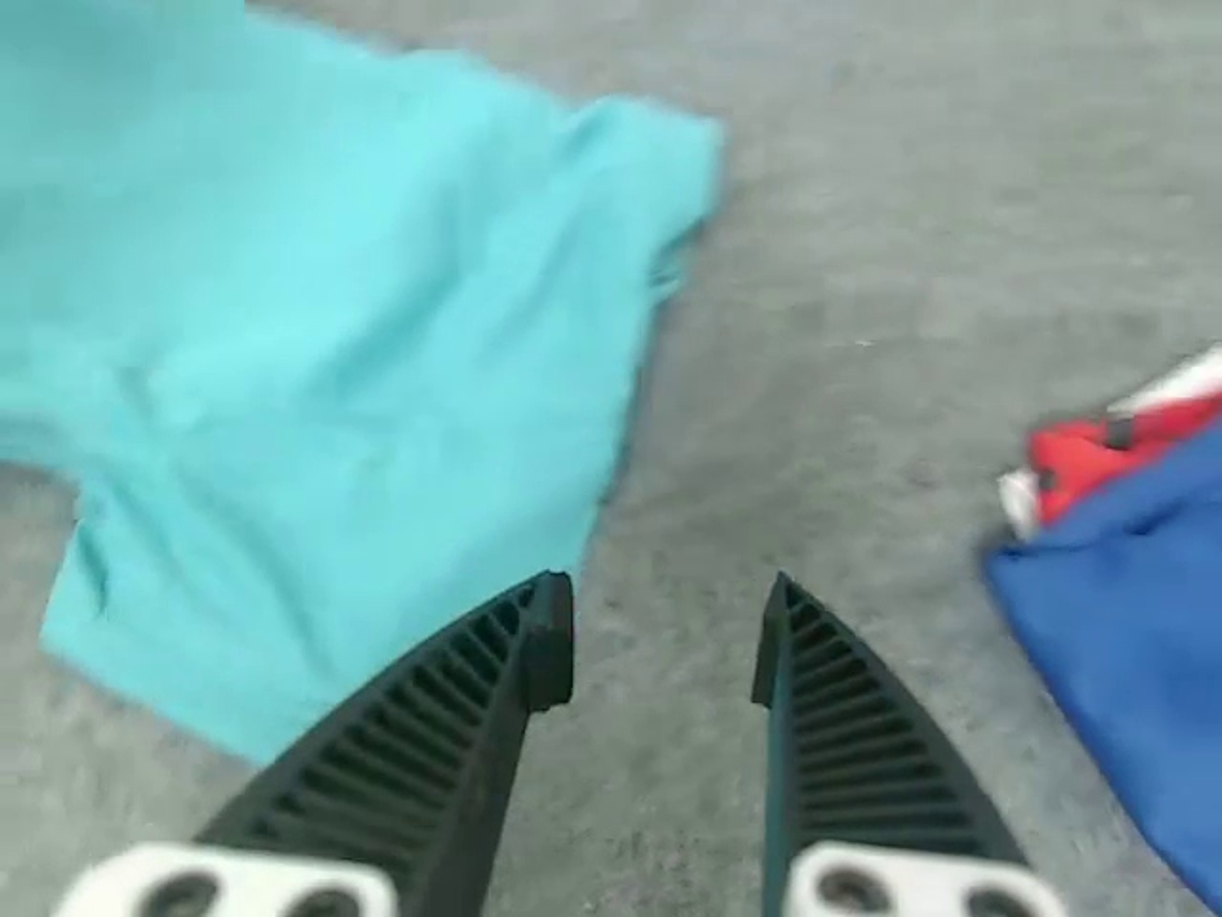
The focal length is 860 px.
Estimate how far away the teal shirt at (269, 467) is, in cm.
24.6
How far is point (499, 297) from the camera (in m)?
0.261
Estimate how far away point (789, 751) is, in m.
0.094
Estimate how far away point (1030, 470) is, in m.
0.282
